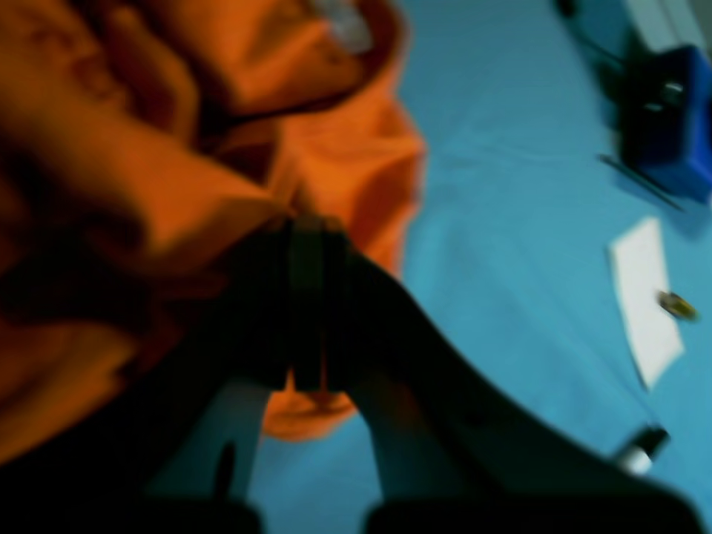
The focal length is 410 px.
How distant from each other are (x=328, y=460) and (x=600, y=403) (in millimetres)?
250

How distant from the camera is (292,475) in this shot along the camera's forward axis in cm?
17.3

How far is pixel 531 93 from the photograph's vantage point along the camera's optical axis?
0.279 metres

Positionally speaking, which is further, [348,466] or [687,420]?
[687,420]

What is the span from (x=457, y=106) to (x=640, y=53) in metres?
0.264

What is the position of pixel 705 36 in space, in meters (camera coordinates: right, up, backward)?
(0.351, 0.233, -0.440)

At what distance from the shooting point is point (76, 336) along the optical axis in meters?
0.107

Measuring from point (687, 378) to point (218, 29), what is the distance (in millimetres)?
518

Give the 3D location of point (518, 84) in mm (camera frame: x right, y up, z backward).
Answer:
(102, 116, -269)

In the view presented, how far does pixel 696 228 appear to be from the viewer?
454mm

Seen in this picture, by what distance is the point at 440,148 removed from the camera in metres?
0.226

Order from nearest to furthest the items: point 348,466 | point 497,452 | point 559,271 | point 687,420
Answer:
point 497,452 → point 348,466 → point 559,271 → point 687,420

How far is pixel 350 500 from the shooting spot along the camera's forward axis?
191 mm

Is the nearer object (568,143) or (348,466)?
(348,466)

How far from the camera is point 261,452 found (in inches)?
6.49

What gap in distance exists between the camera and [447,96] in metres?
0.230

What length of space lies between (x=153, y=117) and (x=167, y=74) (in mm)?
14

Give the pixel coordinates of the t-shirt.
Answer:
[64, 186]
